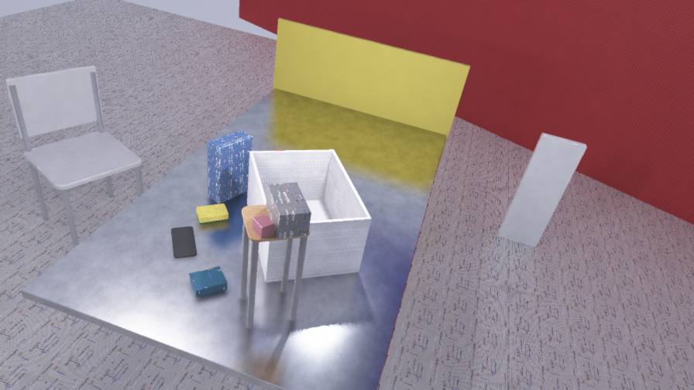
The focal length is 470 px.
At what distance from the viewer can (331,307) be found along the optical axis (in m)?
1.372

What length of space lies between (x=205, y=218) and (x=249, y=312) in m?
0.465

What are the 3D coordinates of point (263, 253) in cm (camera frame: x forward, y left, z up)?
(141.7, 25.1, -17.7)

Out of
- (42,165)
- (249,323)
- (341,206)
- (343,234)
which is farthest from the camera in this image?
(42,165)

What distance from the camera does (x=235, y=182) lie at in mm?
1698

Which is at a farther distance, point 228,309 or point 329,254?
point 329,254

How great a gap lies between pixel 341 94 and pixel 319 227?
132.6cm

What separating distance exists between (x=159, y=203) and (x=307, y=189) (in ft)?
1.708

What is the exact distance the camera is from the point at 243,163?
1.684m

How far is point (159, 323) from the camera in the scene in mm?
1234

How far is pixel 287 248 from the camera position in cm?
129.0

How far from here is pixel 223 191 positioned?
5.476 ft

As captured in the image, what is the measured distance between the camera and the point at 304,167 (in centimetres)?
168.7

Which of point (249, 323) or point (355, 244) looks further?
point (355, 244)

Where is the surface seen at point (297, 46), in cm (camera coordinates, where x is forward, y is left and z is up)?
(244.1, 25.6, 77.5)

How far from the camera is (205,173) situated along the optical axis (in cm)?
182.5

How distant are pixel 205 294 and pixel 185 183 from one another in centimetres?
56.6

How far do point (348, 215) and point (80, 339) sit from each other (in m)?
1.451

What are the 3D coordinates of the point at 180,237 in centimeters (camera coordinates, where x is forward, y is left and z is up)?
(150.0, 53.3, -13.5)

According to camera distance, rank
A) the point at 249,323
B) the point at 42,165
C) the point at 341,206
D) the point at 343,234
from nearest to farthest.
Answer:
the point at 249,323
the point at 343,234
the point at 341,206
the point at 42,165

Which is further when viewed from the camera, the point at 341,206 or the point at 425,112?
the point at 425,112

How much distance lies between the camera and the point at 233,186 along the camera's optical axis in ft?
5.572
